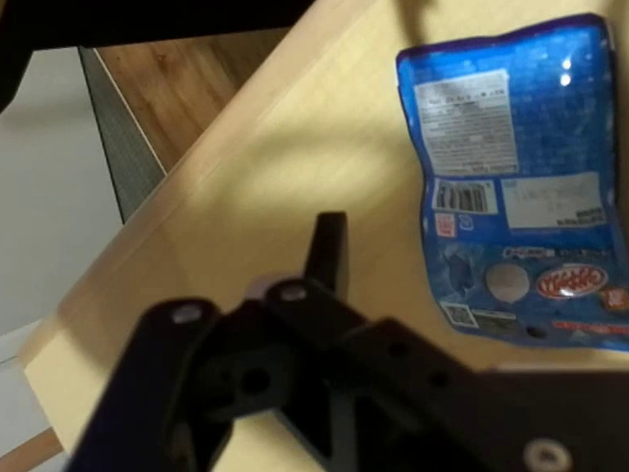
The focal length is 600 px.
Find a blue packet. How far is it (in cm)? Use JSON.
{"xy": [546, 144], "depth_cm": 20.1}
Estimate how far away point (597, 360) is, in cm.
22.9
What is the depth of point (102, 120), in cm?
159.8
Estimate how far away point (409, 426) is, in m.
0.080
